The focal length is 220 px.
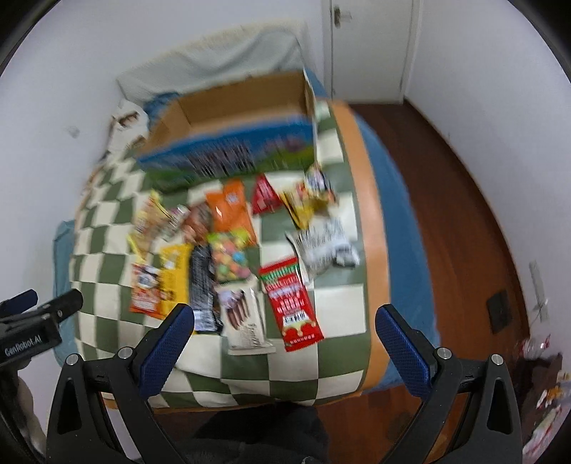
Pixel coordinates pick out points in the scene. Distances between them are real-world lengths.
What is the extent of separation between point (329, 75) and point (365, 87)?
408mm

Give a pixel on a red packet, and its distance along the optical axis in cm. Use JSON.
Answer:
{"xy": [291, 303], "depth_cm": 30.8}

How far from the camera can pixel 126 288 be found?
1.183 feet

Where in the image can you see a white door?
(371, 46)

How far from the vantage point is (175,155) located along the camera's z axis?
1.069 feet

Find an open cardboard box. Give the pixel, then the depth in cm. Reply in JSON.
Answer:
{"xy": [242, 103], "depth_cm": 46.5}

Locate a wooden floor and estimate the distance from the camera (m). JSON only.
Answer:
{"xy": [457, 228], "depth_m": 1.146}

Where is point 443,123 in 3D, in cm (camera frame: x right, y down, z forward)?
(138.0, -103.1, 133.5)

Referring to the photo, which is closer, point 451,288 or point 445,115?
point 451,288

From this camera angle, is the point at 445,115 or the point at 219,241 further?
the point at 445,115

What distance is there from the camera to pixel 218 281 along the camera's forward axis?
0.340m

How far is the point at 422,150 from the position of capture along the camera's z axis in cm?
144.7

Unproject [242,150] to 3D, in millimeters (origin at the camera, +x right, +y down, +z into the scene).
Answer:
(-68, -149, 331)

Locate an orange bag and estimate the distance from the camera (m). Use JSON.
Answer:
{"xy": [230, 210], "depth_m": 0.359}

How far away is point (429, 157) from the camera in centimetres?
141.0

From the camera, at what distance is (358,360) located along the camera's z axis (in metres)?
0.295

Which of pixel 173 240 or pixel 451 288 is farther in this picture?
pixel 451 288

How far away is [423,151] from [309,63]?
1.174 metres

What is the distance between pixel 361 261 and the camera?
12.71 inches

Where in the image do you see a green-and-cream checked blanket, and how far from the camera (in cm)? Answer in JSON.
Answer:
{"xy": [335, 307], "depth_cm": 30.7}

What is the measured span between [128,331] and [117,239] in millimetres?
210

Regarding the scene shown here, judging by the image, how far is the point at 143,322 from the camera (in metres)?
0.333

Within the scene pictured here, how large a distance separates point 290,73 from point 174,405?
0.775 m
